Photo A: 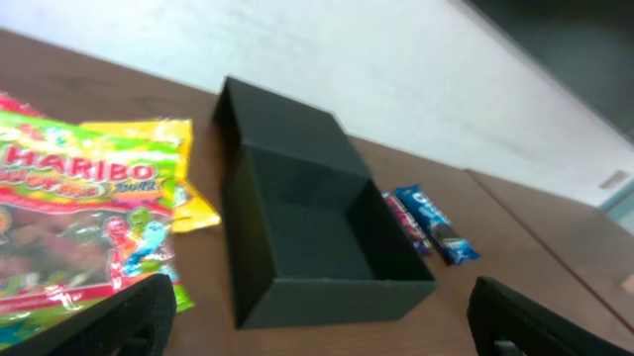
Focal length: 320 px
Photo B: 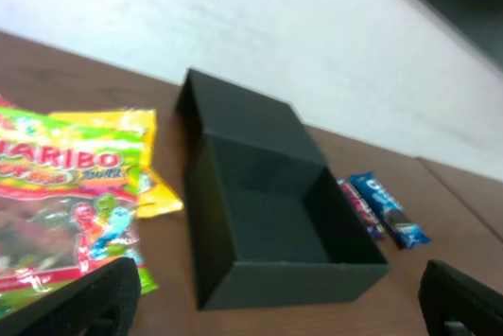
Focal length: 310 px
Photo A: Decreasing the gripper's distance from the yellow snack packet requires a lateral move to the left.
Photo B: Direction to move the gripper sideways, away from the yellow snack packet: right.
